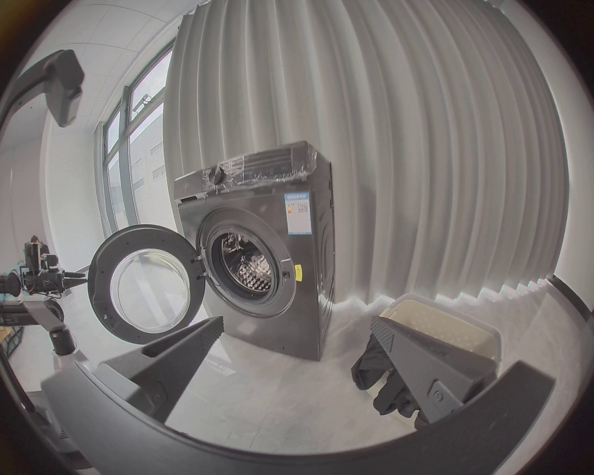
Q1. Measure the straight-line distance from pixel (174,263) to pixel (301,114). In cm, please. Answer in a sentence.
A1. As the crow flies, pixel (174,263) to pixel (301,114) is 91.4 cm.

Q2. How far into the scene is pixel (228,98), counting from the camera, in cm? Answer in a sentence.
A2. The z-distance from the camera to pixel (228,98) is 75.3 cm.

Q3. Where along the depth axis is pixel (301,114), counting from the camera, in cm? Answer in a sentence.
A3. From where the picture was taken, pixel (301,114) is about 72.1 cm away.

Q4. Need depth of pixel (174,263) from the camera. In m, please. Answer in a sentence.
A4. Pixel (174,263) has a depth from the camera of 0.512 m.

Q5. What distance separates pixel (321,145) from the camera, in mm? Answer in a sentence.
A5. The range from the camera to pixel (321,145) is 749 mm.

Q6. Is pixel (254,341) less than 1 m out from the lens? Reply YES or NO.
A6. YES

